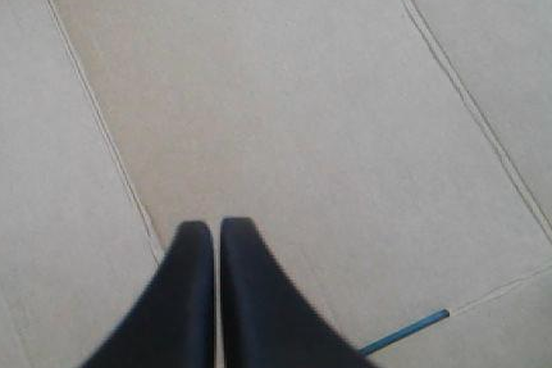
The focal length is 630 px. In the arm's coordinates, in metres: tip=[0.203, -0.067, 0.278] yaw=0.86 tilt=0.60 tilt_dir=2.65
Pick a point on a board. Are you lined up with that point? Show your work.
Board: at (291, 81)
Spot straight below the gripper: (277, 250)
Error right in the picture: about 0.012 m
Error up in the picture: about 0.088 m
Picture right, in the arm's axes = (cos(yaw), sin(yaw)) = (cos(0.86), sin(0.86)) = (0.652, 0.758)
Picture up, in the arm's axes = (-sin(yaw), cos(yaw)) = (-0.758, 0.652)
Move = error right * picture right + error up * picture up = 0.012 * (0.652, 0.758) + 0.088 * (-0.758, 0.652) = (-0.059, 0.066) m
New position = tip + move = (0.203, -0.067) + (-0.059, 0.066) = (0.144, -0.001) m
Length of the move = sqrt((-0.059)^2 + 0.066^2) = 0.089 m
Lined up (within 0.02 m)? 0.089 >= 0.02, so no
